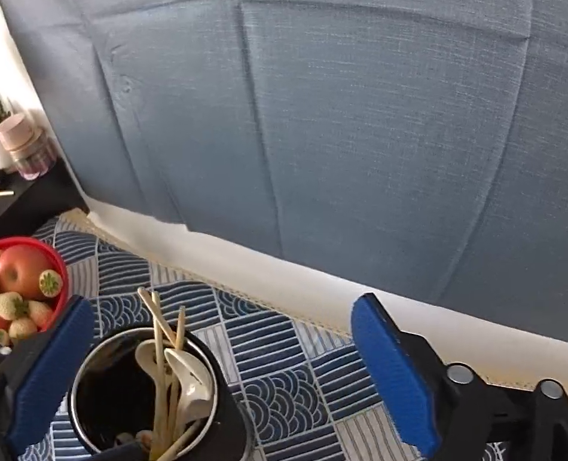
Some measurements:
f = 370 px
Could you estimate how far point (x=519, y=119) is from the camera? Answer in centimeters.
Approx. 21.2cm
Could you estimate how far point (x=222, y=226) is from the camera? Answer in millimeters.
Approx. 458mm
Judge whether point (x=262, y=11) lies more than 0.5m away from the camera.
Nope
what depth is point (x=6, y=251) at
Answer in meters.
Approx. 0.352m
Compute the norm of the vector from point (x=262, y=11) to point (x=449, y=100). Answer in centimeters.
Approx. 14.8cm
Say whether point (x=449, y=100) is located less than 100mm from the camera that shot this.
Nope
